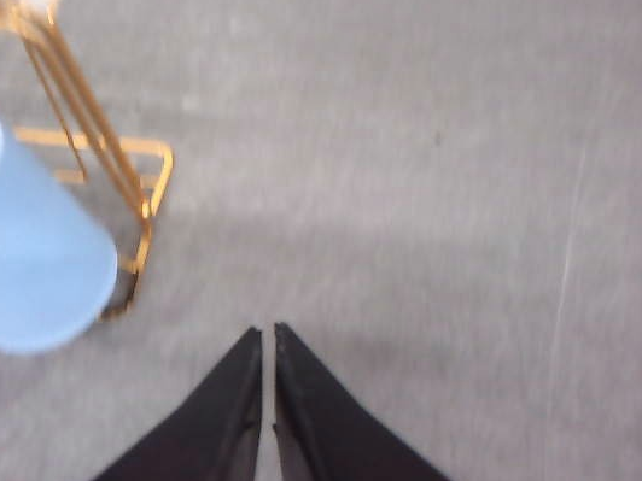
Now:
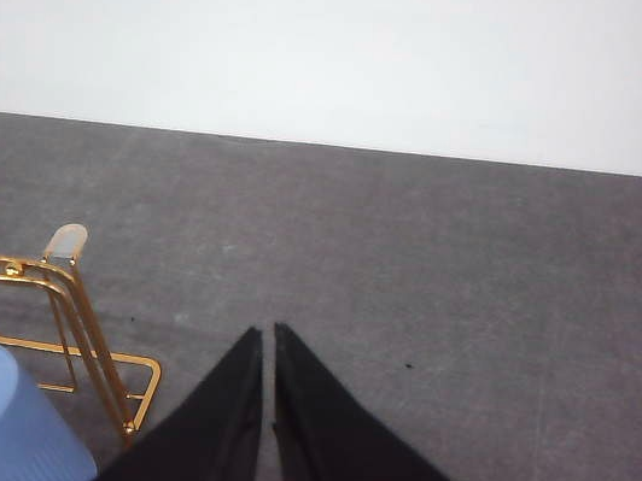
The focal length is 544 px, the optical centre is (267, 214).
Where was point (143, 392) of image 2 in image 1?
[156, 180]
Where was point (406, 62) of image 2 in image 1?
out of view
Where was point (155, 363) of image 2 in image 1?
[166, 152]
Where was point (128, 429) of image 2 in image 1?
[143, 209]
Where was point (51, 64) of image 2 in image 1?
out of view
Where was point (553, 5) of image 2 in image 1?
out of view
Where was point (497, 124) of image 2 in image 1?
out of view
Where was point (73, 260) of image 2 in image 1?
[48, 15]
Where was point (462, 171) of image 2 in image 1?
out of view
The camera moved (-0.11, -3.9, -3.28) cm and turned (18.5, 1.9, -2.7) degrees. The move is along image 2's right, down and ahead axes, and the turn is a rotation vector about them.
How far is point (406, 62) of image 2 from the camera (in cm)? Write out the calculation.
Same point in image 1: out of view, so can't triangulate
Depth ≈ 58.2 cm
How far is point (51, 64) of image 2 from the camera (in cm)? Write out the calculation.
Same point in image 1: out of view, so can't triangulate
Depth ≈ 68.2 cm
